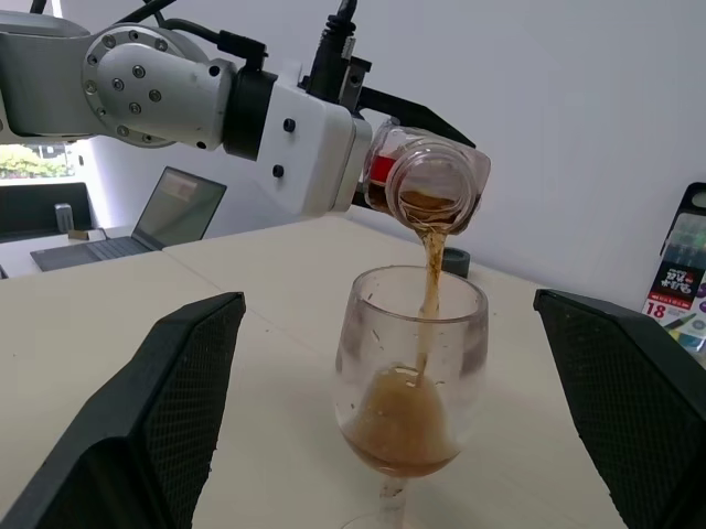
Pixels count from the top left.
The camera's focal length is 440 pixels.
Say which is more distant from the camera: the spot at pixel (284, 334) or the spot at pixel (199, 410).
=> spot at pixel (284, 334)
The spot at pixel (40, 260) nearer to the lens than the spot at pixel (159, 367)? Answer yes or no.
=> no
How far is the spot at pixel (163, 462) from me, looking through this camera in m?
=> 0.062
Work out how far the spot at pixel (381, 450) is from the camera's viewpoint. Give it in m.
=> 0.179
